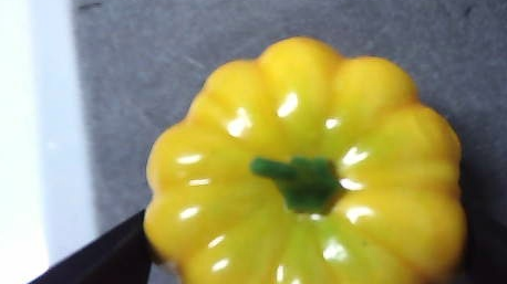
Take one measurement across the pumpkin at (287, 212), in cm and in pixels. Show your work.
Physical size ≈ 6.6 cm
Endpoints: (175, 269), (453, 130)
Size in the image = √((453 − 175)² + (269 − 130)²) = 311 px
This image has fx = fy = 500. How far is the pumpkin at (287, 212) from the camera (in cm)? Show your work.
Distance from the camera = focal length × physical size / size in the image = 500 × 6.6 / 311 = 10.6 cm
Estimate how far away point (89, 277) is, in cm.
8.9
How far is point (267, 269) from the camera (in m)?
0.10
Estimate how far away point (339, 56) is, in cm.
12.1
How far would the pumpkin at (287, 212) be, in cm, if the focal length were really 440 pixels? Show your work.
Distance from the camera = focal length × physical size / size in the image = 440 × 6.6 / 311 = 9.3 cm
